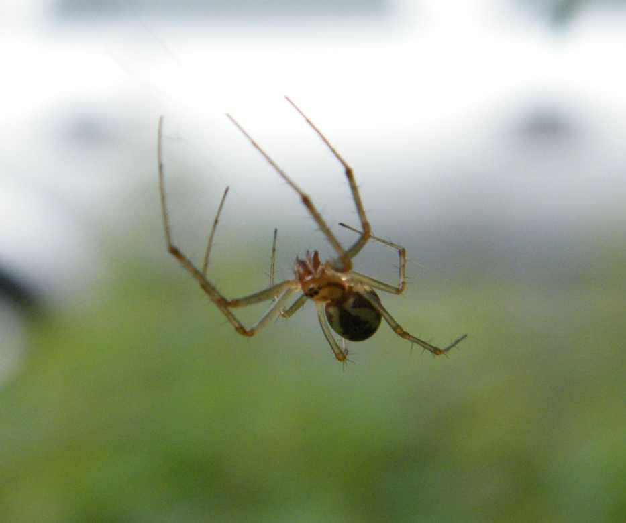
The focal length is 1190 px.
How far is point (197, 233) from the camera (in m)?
0.098
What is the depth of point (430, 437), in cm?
9.5
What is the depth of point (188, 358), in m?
0.097
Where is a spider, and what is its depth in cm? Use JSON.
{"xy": [310, 273], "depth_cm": 6.8}
